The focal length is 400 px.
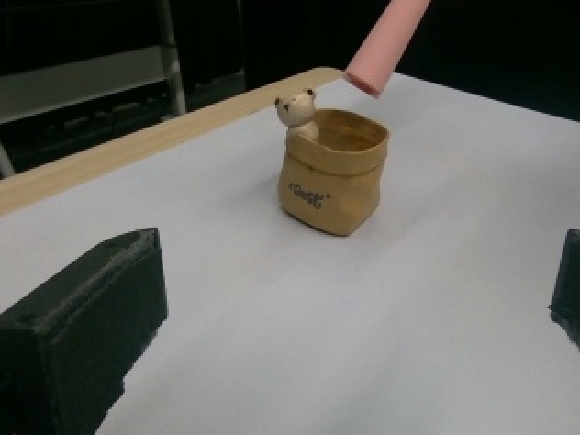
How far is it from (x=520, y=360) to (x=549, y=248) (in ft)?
0.418

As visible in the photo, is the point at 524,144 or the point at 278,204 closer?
the point at 278,204

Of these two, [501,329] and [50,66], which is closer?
[501,329]

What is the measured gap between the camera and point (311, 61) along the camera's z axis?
1447 mm

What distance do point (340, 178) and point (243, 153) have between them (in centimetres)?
17.1

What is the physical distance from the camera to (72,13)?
149.7cm

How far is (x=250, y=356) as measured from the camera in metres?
0.235

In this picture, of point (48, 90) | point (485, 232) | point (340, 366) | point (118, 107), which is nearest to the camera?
point (340, 366)

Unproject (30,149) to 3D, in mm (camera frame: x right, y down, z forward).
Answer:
(-1100, -290, 1783)

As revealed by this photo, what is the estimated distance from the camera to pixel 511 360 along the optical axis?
231 millimetres

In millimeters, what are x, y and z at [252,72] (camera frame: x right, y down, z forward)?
(-157, -621, 1722)

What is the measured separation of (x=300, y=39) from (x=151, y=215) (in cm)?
129.2

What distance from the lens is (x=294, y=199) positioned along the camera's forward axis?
1.050 ft

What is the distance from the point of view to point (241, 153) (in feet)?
1.407

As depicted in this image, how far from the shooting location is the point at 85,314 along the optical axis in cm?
6.3

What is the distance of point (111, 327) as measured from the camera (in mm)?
70

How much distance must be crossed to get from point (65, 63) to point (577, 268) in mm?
1826

